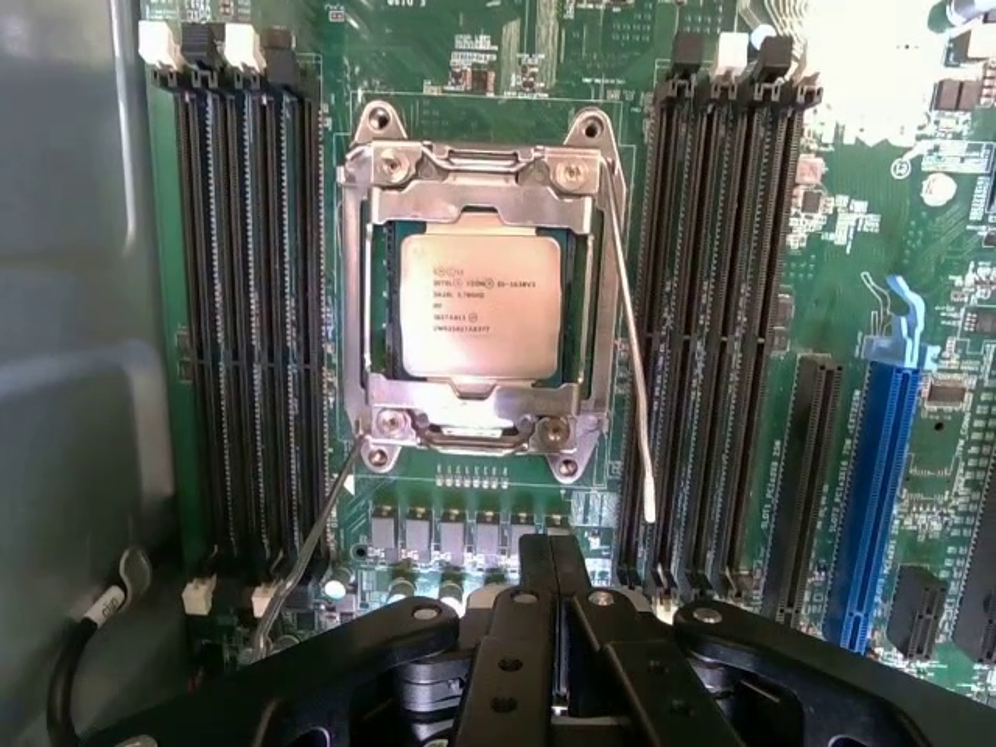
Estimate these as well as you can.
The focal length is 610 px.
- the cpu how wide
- 1.7 in
